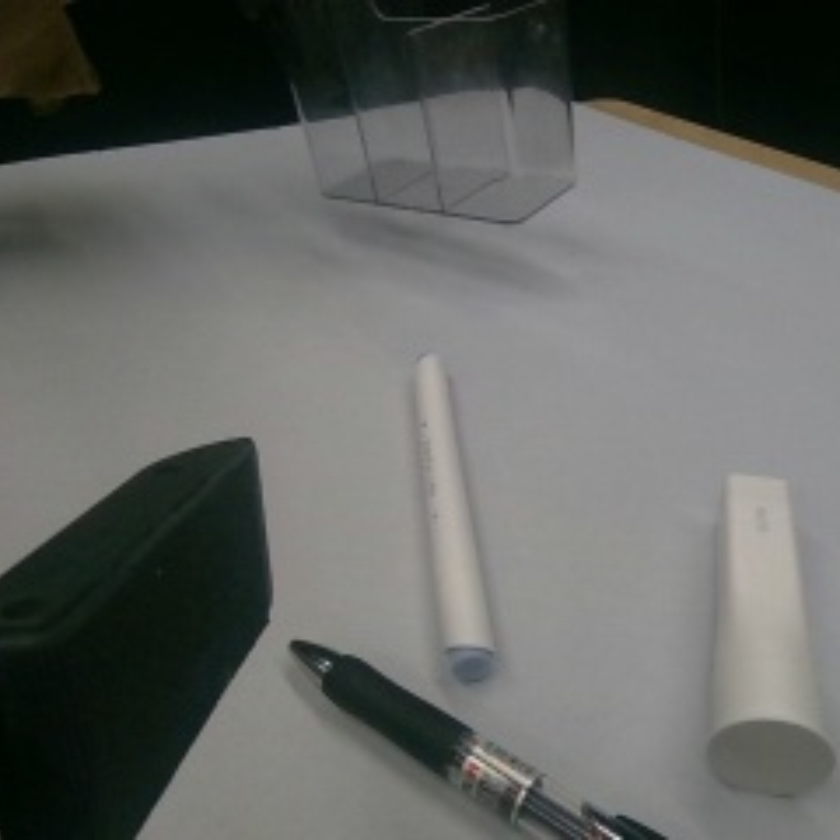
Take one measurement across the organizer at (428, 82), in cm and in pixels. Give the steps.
Real size ≈ 12.9 cm
Edge pixels: (299, 112), (568, 112)
Apparent size = 568 - 299 = 269 px
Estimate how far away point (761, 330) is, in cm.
34.2
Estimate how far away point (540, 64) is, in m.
0.323
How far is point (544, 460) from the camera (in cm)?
26.5
